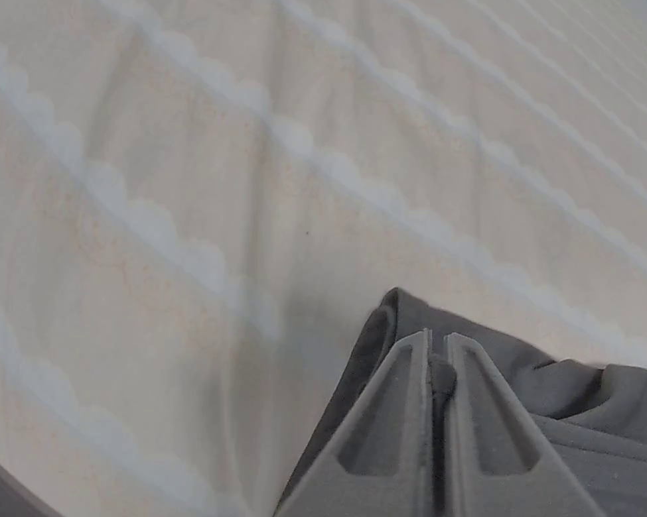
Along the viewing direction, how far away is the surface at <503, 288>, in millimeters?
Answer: approximately 169 millimeters
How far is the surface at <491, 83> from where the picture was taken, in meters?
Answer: approximately 0.210 meters
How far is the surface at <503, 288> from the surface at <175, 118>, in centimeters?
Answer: approximately 18.7 centimeters
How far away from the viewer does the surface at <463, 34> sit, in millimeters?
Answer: approximately 220 millimeters
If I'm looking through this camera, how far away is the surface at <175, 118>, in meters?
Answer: approximately 0.159 meters
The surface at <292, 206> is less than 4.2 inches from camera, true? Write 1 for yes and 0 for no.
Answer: 0
